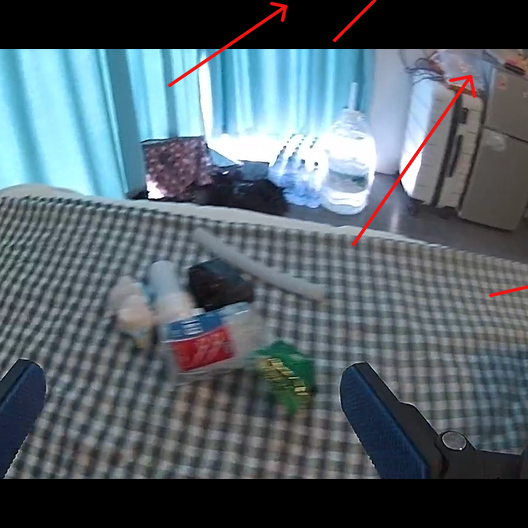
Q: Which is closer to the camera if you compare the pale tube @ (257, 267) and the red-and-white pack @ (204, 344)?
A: The red-and-white pack.
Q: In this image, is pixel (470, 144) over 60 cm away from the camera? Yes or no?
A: Yes.
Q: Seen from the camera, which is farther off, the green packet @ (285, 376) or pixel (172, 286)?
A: Pixel (172, 286).
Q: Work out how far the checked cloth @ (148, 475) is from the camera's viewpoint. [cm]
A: Roughly 25.7 cm.
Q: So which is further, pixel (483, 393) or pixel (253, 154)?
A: Pixel (253, 154).
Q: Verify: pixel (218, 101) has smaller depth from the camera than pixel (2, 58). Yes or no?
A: No.
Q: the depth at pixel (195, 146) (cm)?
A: Roughly 162.8 cm.
